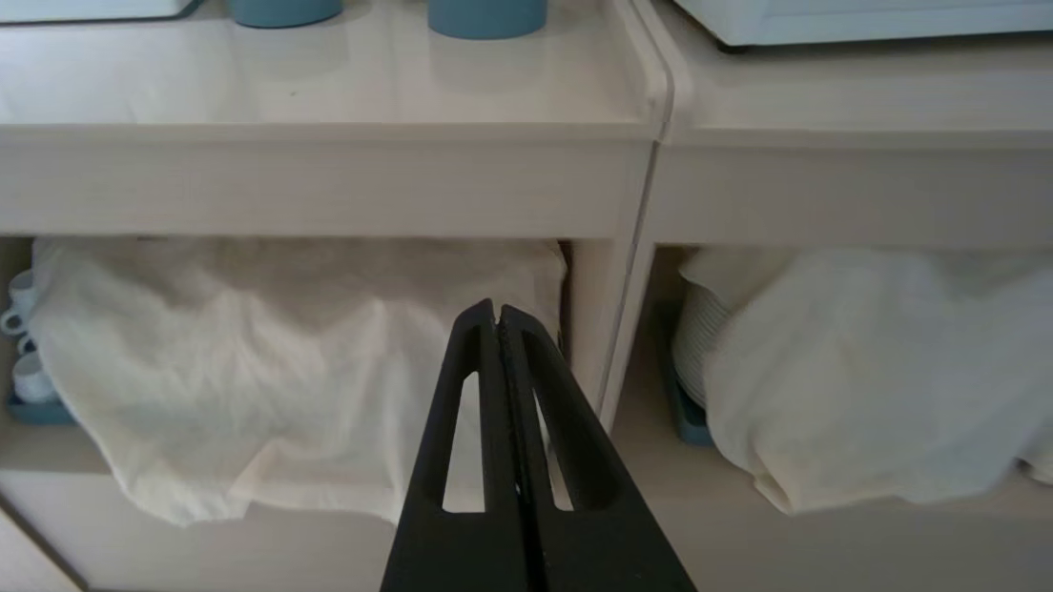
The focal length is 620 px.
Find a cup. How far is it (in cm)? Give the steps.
Position in the image: (33, 382)
Edge pixels: (21, 358), (40, 403)
Apparent size = √((40 - 21)² + (403 - 358)²) = 49 px
Real size ≈ 7.0 cm
Distance = focal length · real size / apparent size = 620 · 7.0 / 49 = 88.6 cm
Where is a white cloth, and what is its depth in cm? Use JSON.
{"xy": [240, 354], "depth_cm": 77.8}
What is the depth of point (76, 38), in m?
0.626
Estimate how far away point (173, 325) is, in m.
0.795
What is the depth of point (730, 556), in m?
0.868
